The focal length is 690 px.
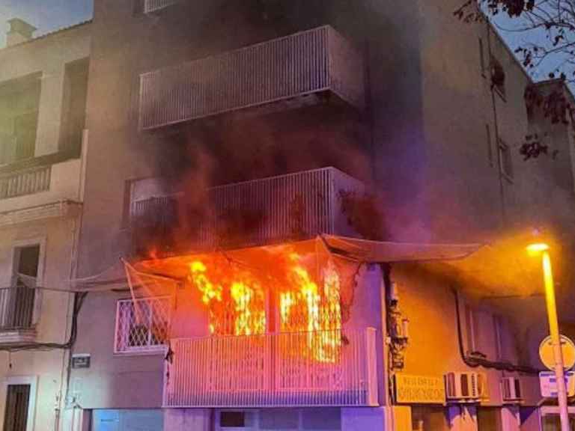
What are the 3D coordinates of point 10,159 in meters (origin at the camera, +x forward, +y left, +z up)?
(19.54, 7.81, 1.59)

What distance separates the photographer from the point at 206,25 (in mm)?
16935

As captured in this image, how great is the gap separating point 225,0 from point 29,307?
8748mm

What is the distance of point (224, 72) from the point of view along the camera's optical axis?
15303mm

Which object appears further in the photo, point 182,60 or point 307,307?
point 182,60

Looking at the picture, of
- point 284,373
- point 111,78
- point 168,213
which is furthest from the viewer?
point 111,78

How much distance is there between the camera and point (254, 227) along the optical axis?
13.8 m

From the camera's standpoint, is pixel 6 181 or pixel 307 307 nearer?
pixel 307 307

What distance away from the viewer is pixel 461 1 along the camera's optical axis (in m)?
17.8

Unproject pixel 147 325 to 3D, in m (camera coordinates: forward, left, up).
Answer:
(15.55, 3.13, -2.48)

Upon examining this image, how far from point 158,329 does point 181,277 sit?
148 centimetres

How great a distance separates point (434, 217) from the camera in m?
13.9

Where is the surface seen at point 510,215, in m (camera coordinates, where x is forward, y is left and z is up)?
(18.41, -5.91, 0.01)

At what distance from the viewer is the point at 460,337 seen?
1516 cm

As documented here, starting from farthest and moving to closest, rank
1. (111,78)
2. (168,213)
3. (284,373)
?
(111,78) → (168,213) → (284,373)

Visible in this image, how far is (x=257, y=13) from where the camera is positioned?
53.1ft

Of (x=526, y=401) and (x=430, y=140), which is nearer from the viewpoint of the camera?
(x=430, y=140)

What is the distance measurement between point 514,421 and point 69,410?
34.3 ft

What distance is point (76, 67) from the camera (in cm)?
1879

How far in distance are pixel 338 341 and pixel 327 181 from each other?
9.81 feet

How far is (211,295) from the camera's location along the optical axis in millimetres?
14303

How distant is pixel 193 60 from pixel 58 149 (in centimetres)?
481

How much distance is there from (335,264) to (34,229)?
337 inches
